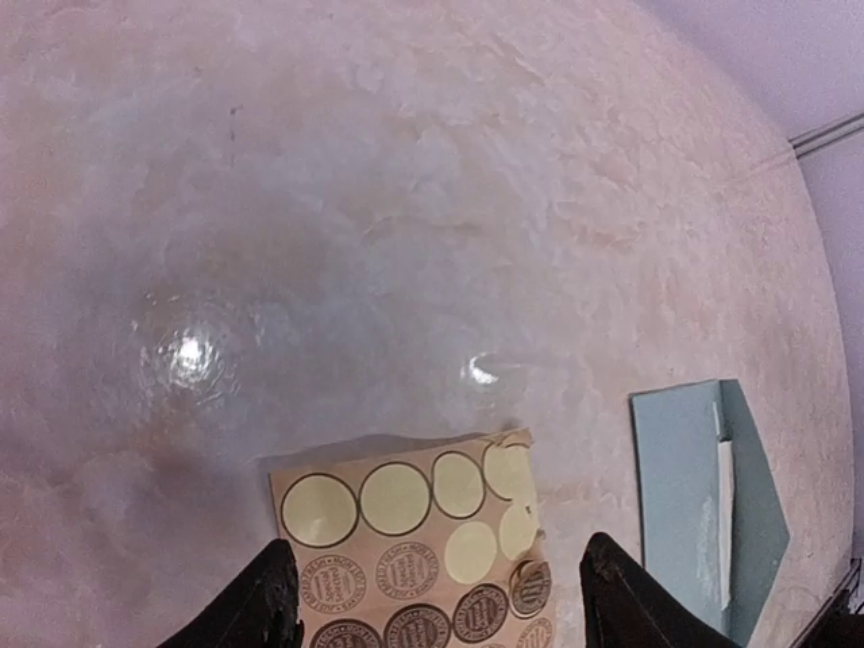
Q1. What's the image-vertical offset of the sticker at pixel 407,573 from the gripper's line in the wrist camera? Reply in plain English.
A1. The sticker at pixel 407,573 is 70 millimetres down.

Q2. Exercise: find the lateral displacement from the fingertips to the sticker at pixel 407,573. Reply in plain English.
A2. 11 millimetres left to line up with the sticker at pixel 407,573.

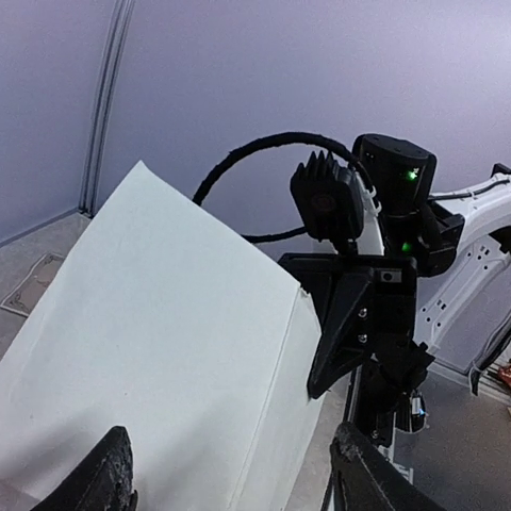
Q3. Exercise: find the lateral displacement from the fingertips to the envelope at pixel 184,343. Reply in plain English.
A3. 18 millimetres left to line up with the envelope at pixel 184,343.

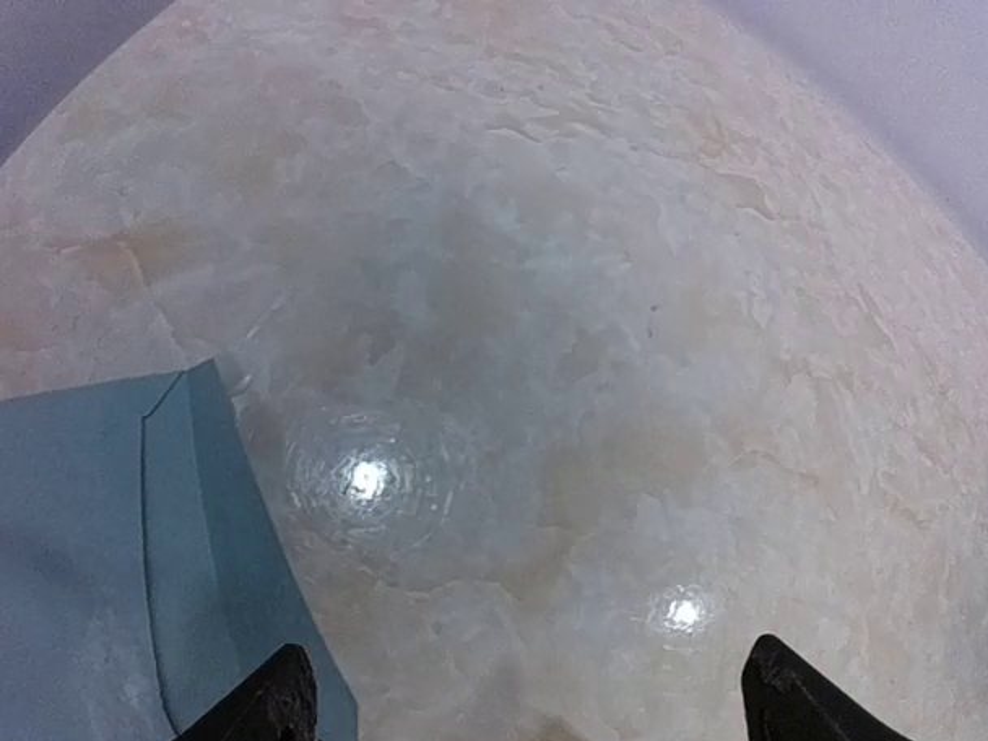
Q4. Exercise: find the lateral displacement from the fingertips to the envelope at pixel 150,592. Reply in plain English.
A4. 120 millimetres left to line up with the envelope at pixel 150,592.

